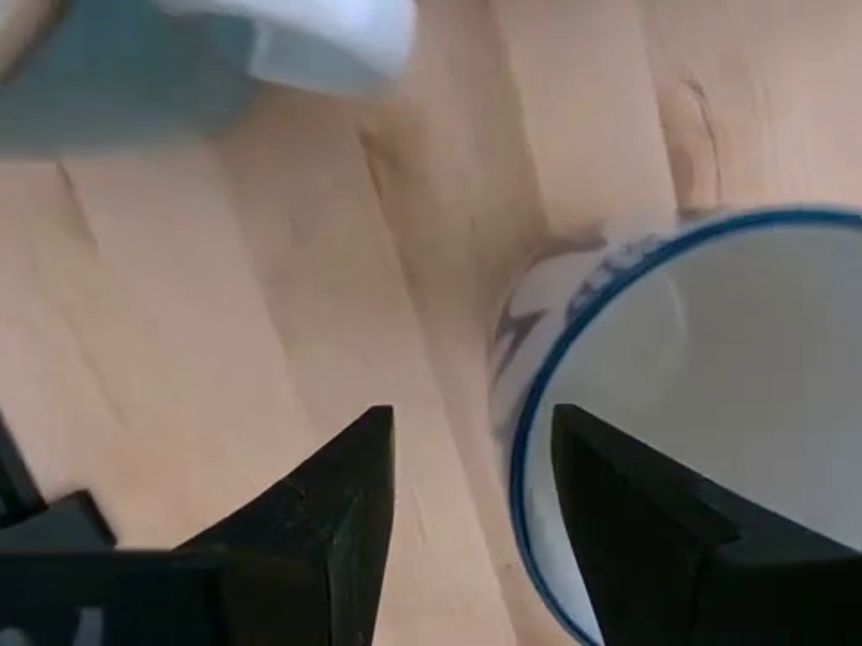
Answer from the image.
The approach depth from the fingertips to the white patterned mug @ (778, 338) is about 83 mm.
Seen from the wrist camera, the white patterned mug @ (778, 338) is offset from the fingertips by 106 mm right.
